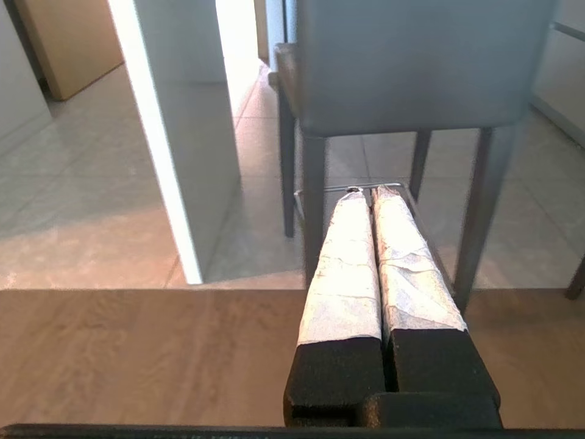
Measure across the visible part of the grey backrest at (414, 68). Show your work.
Real size ≈ 35.3 cm
Edge pixels: (298, 68), (536, 68)
Apparent size = 536 - 298 = 238 px
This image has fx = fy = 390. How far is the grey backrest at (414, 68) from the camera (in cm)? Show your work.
Distance from the camera = focal length * real size / apparent size = 390 * 35.3 / 238 = 57.8 cm
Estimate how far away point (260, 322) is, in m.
0.96
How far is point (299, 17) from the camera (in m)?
0.50
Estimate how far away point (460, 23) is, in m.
0.52
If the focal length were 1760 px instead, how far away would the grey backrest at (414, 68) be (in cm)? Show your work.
Distance from the camera = focal length * real size / apparent size = 1760 * 35.3 / 238 = 261.0 cm
